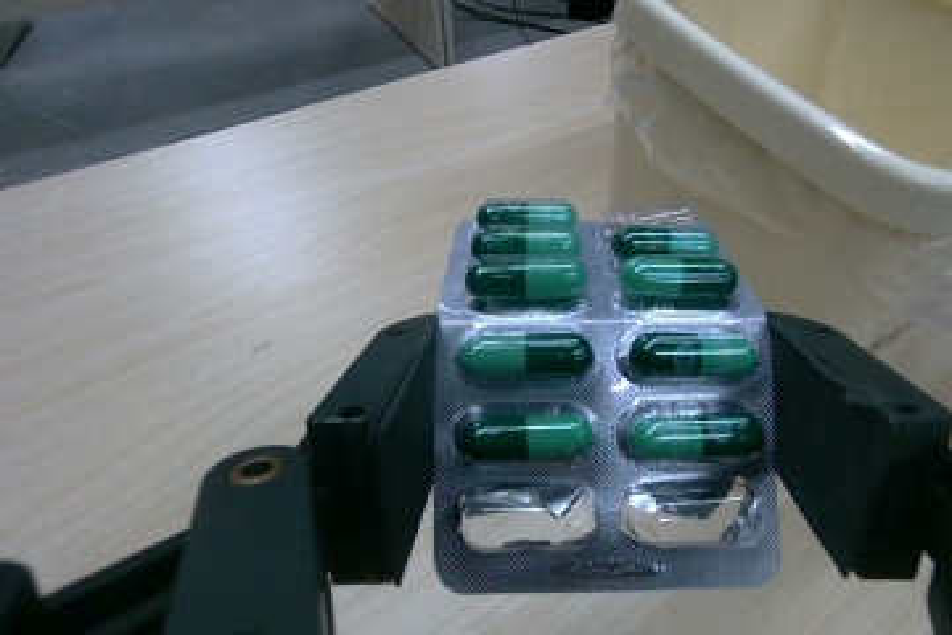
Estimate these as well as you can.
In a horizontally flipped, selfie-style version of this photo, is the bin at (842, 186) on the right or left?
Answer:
left
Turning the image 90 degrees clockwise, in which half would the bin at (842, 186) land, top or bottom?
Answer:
bottom
